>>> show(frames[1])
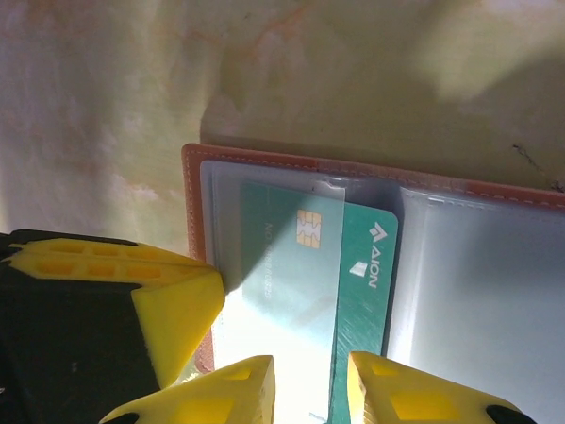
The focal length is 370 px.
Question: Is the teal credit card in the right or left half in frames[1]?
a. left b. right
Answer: b

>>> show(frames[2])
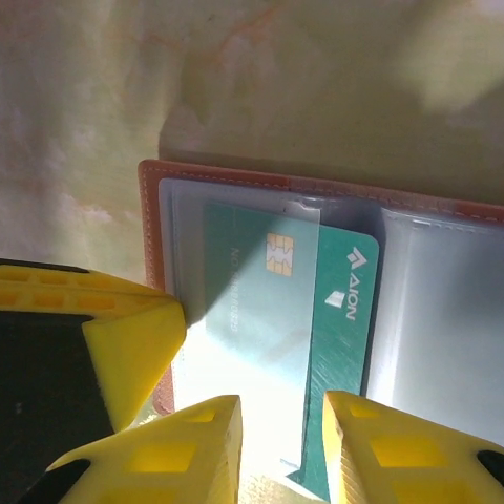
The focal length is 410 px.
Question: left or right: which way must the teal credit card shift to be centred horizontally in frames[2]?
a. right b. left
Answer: b

